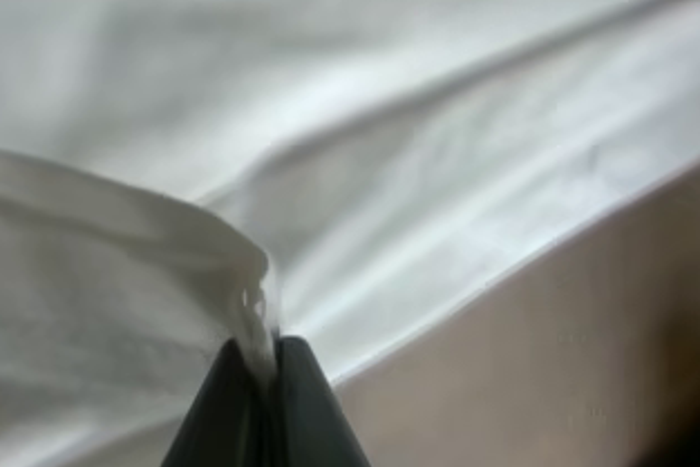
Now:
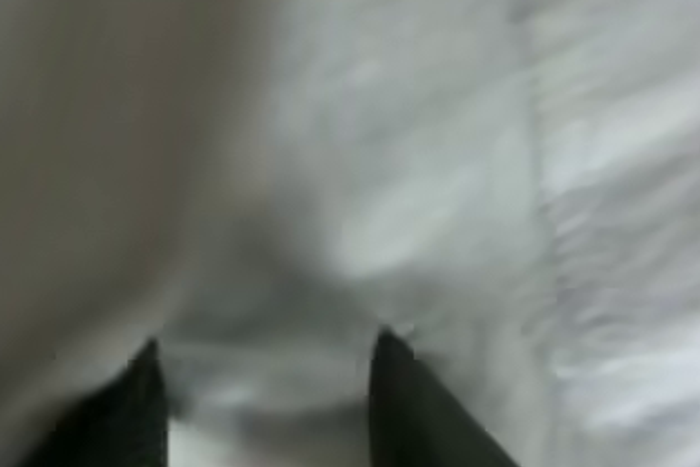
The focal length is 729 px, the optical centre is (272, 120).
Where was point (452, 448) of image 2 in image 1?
on the gripper
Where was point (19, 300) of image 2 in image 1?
out of view
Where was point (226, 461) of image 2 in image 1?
out of view
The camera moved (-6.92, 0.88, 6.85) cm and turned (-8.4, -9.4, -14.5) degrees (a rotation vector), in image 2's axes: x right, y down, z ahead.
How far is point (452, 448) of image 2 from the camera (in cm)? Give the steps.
Same point in image 1: it moves with the camera, so can't triangulate
Depth by eye ≈ 6.5 cm
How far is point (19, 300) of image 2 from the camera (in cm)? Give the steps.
Same point in image 1: out of view, so can't triangulate
Depth by eye ≈ 8.9 cm
